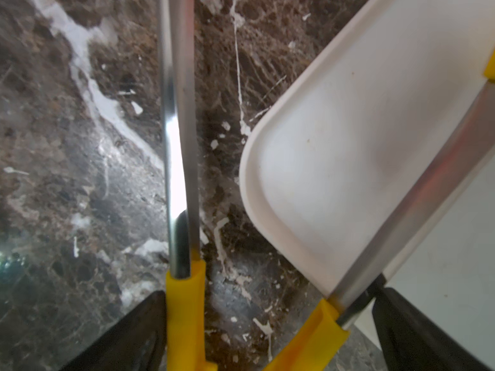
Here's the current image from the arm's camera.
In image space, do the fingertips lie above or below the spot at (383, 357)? above
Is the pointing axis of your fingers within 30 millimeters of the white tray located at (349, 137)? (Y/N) N
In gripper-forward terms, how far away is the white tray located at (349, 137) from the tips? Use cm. 4.7
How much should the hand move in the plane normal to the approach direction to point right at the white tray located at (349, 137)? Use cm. 3.9 to the right; 5.6 up
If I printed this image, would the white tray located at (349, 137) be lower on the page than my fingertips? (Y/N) N
